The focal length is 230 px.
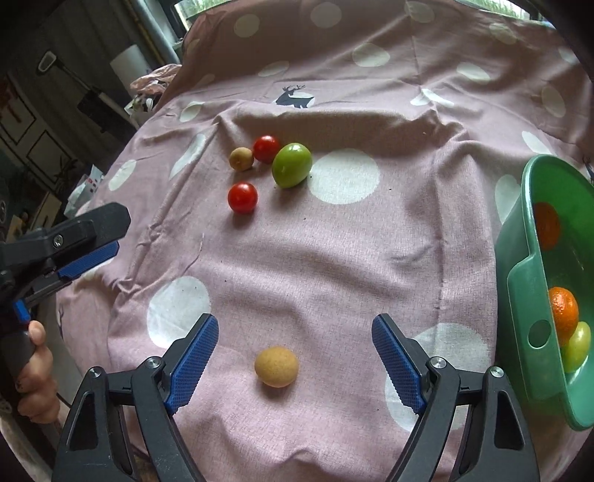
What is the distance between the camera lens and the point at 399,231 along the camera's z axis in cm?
16.6

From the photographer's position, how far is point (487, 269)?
0.351 ft

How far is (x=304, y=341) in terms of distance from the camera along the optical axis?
147 millimetres

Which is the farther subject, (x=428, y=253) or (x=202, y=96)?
(x=202, y=96)

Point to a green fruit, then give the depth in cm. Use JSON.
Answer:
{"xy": [291, 165], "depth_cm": 19.0}

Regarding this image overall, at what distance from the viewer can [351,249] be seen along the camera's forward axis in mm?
169

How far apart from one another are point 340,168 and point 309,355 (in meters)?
0.167

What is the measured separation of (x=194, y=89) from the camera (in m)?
0.411

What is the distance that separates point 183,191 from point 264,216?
0.319ft

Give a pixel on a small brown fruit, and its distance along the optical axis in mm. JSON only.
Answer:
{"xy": [241, 158], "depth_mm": 219}

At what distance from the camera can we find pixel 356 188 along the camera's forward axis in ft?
0.638

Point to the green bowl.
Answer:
(527,260)

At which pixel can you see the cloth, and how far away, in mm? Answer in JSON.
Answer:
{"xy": [334, 252], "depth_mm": 170}

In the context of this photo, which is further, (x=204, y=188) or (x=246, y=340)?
(x=204, y=188)

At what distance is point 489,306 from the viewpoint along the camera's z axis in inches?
3.82

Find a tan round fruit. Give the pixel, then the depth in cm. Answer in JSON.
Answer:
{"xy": [276, 366], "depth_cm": 12.2}

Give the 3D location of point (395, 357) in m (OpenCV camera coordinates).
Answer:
(0.042, 0.044, 0.084)

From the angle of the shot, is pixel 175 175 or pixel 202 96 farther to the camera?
pixel 202 96

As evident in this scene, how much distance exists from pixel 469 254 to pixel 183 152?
34.4cm

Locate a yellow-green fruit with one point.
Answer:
(576, 347)

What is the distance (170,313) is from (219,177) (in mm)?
153

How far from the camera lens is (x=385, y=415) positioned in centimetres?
10.8

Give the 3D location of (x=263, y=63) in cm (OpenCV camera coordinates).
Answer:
(-7.2, -42.5, 37.4)
